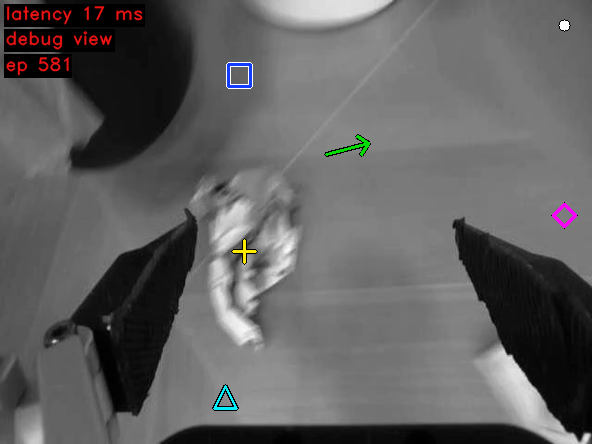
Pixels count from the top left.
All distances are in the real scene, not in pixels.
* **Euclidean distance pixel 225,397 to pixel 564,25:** 56.8 cm.
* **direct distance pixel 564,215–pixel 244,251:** 33.2 cm.
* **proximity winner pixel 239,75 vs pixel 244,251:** Pixel 244,251.
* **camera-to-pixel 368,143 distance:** 36.6 cm.
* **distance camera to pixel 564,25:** 40.8 cm.
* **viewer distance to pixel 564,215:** 30.6 cm.
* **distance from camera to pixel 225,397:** 27.6 cm.
